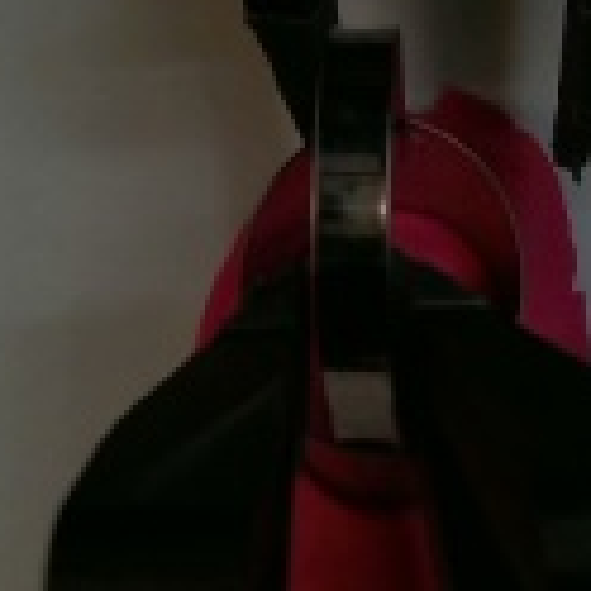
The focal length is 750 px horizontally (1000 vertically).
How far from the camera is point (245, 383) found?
0.325ft

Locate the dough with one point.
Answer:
[364, 569]

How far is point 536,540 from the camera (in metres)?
0.073

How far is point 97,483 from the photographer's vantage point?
8.0 cm

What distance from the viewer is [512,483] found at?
7.9cm

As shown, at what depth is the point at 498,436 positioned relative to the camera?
0.278 feet

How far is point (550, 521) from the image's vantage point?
0.238 ft

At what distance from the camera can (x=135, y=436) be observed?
8.8 cm
